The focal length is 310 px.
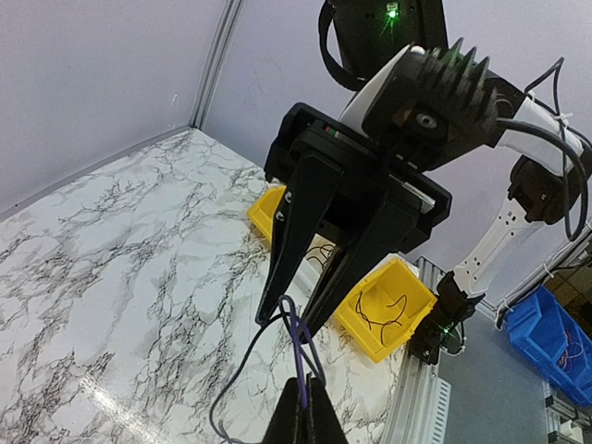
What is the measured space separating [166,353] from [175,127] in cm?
61.0

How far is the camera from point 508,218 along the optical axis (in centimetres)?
39.8

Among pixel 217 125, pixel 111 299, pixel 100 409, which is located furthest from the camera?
pixel 217 125

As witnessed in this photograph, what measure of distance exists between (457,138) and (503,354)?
0.79 meters

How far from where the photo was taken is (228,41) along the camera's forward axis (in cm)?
68.6

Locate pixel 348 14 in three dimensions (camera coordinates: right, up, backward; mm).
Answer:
(27, 123, -150)

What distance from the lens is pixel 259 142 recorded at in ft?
2.65

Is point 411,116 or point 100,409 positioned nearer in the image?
point 411,116

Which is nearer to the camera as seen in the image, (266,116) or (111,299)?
(111,299)

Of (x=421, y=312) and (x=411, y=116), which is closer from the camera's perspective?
(x=411, y=116)

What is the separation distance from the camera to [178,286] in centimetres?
45.0

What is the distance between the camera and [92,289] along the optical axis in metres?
0.38

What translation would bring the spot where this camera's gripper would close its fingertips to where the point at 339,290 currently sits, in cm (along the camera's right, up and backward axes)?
(1.6, 2.5, -4.7)

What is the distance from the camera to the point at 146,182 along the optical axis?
57.5 cm

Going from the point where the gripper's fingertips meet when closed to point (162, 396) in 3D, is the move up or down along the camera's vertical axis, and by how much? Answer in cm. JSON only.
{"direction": "down", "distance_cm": 15.6}

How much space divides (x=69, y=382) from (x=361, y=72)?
44.3 centimetres

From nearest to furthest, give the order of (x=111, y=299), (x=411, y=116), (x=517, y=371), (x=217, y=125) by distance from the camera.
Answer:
1. (x=411, y=116)
2. (x=111, y=299)
3. (x=517, y=371)
4. (x=217, y=125)

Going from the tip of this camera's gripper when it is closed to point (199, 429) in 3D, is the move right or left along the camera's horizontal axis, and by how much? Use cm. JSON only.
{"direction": "left", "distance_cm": 12.6}

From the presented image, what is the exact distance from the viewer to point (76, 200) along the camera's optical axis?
1.536 feet

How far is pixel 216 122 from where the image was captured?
82.5 cm

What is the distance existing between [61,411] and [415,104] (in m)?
0.44

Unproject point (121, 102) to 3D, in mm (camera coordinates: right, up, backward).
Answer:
(-373, 262, -539)

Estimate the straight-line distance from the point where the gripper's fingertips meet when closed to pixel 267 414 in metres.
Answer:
0.34

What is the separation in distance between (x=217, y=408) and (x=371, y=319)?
0.32 meters

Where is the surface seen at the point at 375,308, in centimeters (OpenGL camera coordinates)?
(14.0, -15.2, -57.1)

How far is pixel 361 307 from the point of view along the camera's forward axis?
1.828ft

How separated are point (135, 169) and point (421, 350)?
0.68 metres
